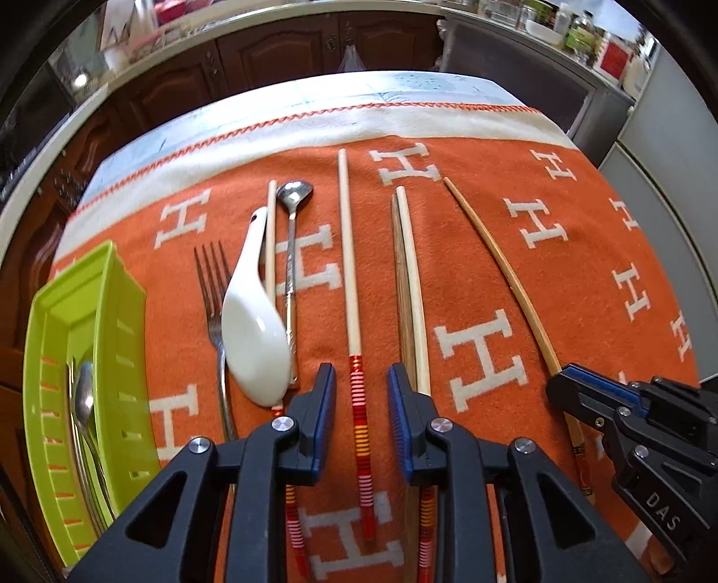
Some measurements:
Input: Which is at a greater distance from the camera, the surface at <422, 214> or the surface at <248, 387>? Answer in a sentence.
Output: Depth comparison of the surface at <422, 214> and the surface at <248, 387>: the farther is the surface at <422, 214>.
Input: Depth of the surface at <585, 211> minus depth of the surface at <563, 350>? Use cm. Answer in a sentence.
Output: The range offset of the surface at <585, 211> beyond the surface at <563, 350> is 4.9 centimetres.
Input: I need to know if the surface at <195, 447> is closer than 10 centimetres to the camera. Yes or no?
Output: yes
Input: Let me know the depth of the surface at <292, 464>. Use cm. Answer in a sentence.
Output: Judging by eye, the surface at <292, 464> is 6.9 centimetres from the camera.
Input: The surface at <585, 211> and the surface at <422, 214>: distance? Use cm. Answer in a sentence.
Output: In the real scene, the surface at <585, 211> and the surface at <422, 214> are separated by 17.3 centimetres, point to point.
Input: Depth of the surface at <168, 202> from the viewer? Use cm. Answer in a sentence.
Output: Relative to the camera, the surface at <168, 202> sits at a depth of 18.1 centimetres.
